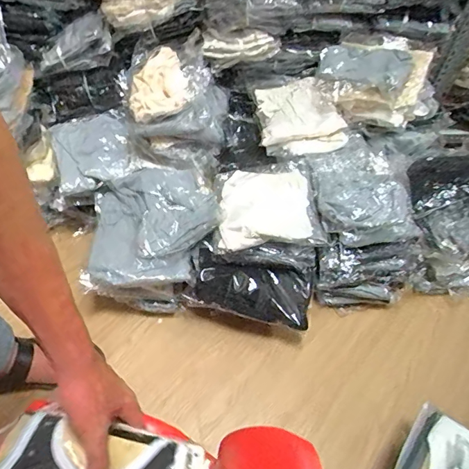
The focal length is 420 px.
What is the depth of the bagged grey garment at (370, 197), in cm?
94.4
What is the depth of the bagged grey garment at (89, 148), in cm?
104.4
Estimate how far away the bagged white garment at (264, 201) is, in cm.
92.9
